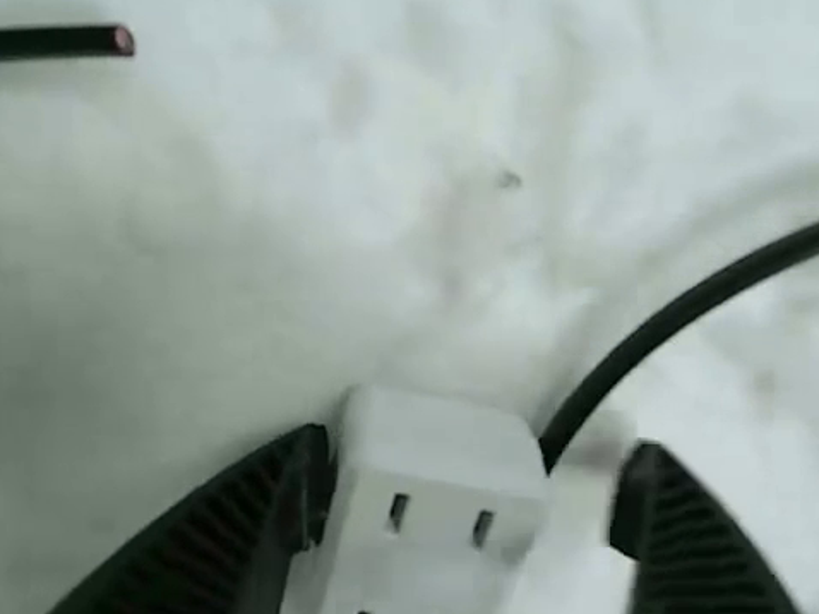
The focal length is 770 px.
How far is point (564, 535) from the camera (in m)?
0.145
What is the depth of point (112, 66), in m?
0.108
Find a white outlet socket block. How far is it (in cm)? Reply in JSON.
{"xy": [424, 561], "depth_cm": 12.6}
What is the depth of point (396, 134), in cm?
11.3
